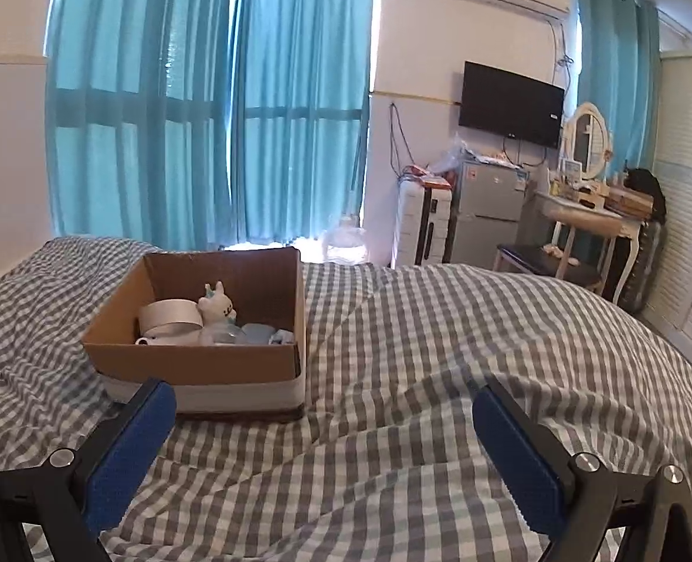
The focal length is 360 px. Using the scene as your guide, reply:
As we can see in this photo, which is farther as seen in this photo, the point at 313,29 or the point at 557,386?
the point at 313,29

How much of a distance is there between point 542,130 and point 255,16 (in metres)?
2.088

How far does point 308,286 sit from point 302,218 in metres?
2.013

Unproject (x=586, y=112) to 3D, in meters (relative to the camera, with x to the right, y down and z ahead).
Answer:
(1.675, -1.142, 1.884)

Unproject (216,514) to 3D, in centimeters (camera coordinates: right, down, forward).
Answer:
(-10.4, 19.4, 24.0)

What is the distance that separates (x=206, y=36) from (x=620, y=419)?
2.227 meters

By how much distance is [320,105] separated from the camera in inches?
87.72

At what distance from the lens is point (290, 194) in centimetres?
245.7

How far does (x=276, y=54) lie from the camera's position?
6.802 feet

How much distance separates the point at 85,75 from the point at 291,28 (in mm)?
1620

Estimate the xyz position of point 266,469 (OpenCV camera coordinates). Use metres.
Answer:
(-0.073, 0.178, 0.302)

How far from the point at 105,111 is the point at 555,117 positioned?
8.295 ft

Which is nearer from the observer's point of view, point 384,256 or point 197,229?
point 197,229

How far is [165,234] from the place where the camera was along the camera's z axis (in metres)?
1.604

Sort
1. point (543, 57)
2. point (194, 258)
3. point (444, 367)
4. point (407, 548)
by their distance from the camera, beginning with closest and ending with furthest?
1. point (407, 548)
2. point (444, 367)
3. point (194, 258)
4. point (543, 57)

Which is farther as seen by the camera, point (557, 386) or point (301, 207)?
point (301, 207)

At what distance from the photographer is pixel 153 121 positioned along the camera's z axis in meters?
1.323

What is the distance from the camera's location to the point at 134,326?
15.63 inches

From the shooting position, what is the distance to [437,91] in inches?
80.83

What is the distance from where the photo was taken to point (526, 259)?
1.617m

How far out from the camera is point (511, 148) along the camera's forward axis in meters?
2.121

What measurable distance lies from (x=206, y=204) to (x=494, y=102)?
6.223ft

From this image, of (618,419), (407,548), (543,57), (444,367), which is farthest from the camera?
(543,57)
